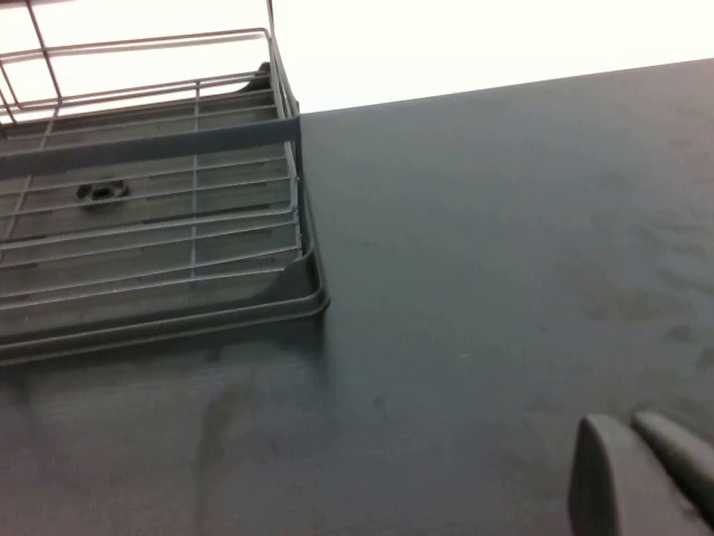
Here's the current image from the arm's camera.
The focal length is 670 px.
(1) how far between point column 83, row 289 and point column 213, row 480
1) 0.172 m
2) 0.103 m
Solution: 1
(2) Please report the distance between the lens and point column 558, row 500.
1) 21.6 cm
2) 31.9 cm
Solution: 2
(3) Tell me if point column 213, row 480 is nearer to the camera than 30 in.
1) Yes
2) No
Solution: 1
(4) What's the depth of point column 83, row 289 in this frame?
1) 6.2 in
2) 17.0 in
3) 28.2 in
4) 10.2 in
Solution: 2
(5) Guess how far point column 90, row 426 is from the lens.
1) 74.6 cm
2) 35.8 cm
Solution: 2
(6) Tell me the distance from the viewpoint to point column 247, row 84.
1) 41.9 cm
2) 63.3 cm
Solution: 2
